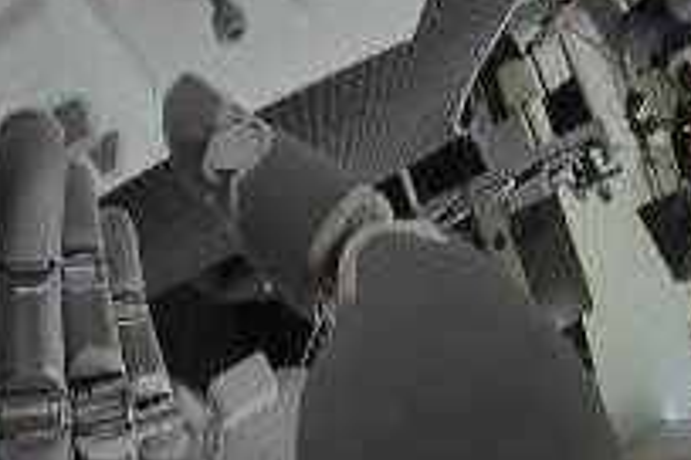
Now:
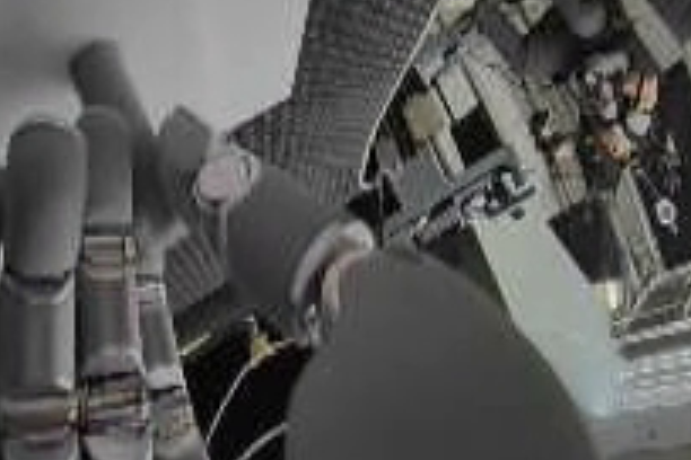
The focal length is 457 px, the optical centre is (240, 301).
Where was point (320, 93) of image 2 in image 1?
[435, 37]
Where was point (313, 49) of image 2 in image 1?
[433, 3]
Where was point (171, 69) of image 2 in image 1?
[342, 5]
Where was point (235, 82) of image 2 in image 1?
[378, 21]
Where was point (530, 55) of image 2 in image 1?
[629, 35]
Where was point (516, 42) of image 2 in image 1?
[616, 19]
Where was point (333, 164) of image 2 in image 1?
[436, 105]
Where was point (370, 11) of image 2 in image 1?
out of view
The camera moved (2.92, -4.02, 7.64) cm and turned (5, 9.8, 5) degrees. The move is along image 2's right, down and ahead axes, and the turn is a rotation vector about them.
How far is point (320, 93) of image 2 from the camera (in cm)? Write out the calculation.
Same point in image 1: (435, 37)
Lens distortion: too large to triangulate
Estimated depth ≈ 25.7 cm
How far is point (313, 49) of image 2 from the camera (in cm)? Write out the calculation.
Same point in image 1: (433, 3)
Lens distortion: too large to triangulate
Estimated depth ≈ 20.6 cm
